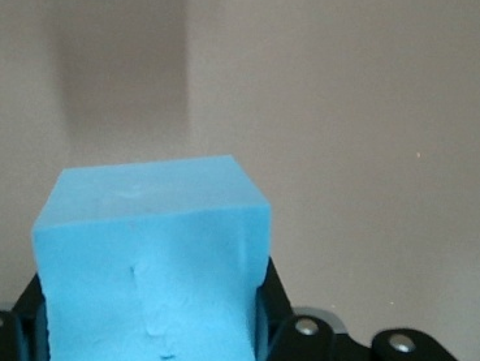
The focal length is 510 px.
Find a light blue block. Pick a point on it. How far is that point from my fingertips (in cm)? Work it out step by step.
Where the fingertips would meet: pixel (159, 296), depth ≈ 16.4 cm
Light blue block: pixel (151, 250), depth ≈ 12.9 cm
Ahead = object depth − fingertip depth = 12.9 − 16.4 = -3.5 cm
Right of the fingertips ≈ 0.0 cm
Down from the fingertips ≈ -2.5 cm
Straight-line distance = √(ahead² + right² + down²) = √((-3.5)² + 0.0² + (-2.5)²) = 4.3 cm
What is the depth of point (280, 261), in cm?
30.2
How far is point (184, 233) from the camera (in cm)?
13.0
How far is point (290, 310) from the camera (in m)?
0.12
